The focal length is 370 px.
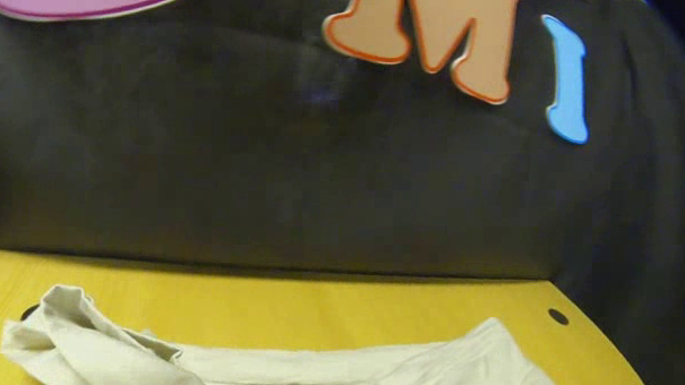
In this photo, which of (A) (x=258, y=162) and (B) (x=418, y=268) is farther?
(B) (x=418, y=268)

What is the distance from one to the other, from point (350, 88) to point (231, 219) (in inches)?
8.21

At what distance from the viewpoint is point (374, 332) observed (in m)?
0.406

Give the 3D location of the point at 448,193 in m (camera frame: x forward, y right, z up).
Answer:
(0.482, 0.146, 0.005)

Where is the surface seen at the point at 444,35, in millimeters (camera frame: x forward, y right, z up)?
(379, 135, 208)

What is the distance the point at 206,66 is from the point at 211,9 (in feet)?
0.213

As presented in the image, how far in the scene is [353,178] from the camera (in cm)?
42.1

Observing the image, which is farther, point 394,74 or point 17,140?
point 394,74

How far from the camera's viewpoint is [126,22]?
0.258 m

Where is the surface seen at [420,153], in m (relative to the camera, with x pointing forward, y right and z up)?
(0.439, 0.098, 0.056)

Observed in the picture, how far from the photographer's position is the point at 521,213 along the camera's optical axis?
0.550 metres

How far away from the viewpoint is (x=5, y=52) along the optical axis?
0.214 m

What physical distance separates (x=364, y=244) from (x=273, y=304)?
14.9 cm

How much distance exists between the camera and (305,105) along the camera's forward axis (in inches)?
14.18

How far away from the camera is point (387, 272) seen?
1.745 feet

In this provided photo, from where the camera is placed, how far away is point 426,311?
0.491 m

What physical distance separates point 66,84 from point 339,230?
358 mm

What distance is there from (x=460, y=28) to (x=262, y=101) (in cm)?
26.5

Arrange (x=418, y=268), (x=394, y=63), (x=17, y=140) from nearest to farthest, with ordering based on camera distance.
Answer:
(x=17, y=140) → (x=394, y=63) → (x=418, y=268)

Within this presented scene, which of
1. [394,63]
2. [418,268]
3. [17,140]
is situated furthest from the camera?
[418,268]

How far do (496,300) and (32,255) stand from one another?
2.401 ft

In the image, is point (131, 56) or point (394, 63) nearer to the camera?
point (131, 56)

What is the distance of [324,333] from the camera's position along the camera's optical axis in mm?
377
